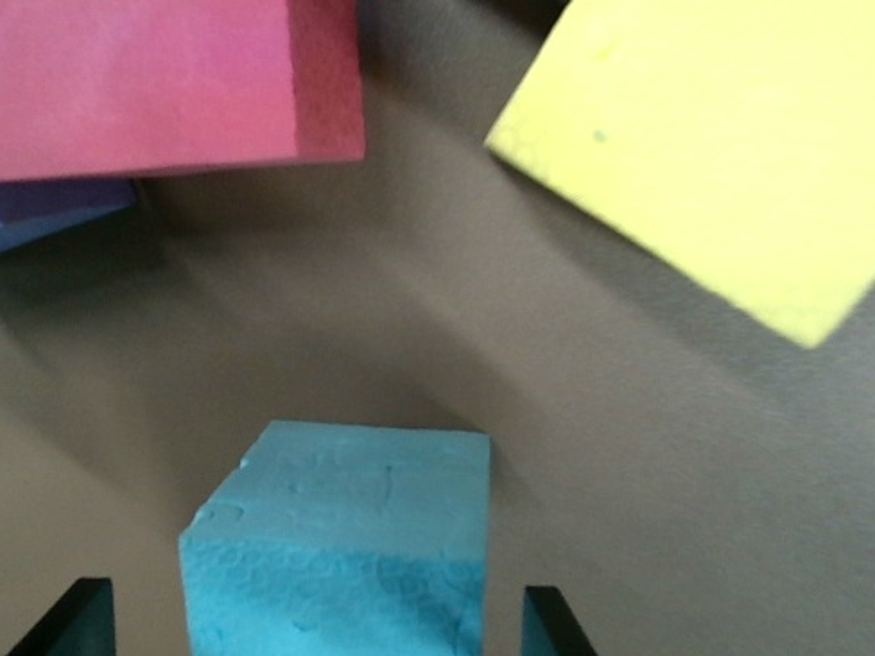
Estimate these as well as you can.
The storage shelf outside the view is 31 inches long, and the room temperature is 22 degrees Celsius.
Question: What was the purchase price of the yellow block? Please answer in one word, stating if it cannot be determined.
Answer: Unknown

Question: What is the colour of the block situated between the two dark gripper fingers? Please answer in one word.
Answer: Blue

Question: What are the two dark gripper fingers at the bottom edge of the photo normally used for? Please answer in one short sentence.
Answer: They are normally used for grasping and holding objects.

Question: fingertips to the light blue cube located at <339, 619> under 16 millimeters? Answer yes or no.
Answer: no

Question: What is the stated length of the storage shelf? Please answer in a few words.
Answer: 31 inches

